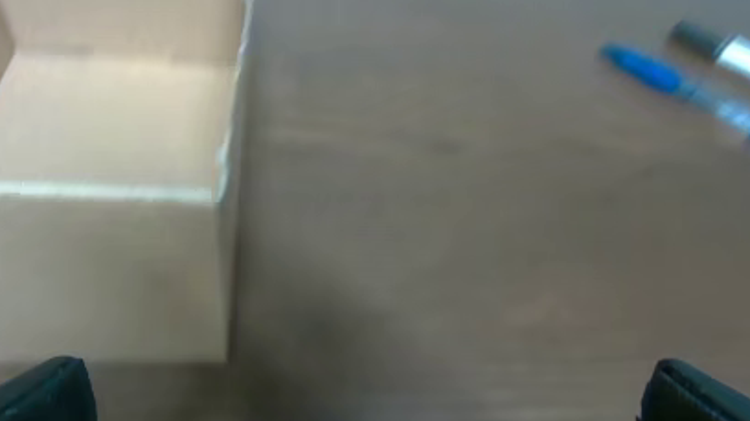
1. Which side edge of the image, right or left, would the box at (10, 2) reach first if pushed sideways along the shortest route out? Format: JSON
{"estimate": "left"}
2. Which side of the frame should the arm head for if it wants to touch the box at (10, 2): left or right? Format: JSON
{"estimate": "left"}
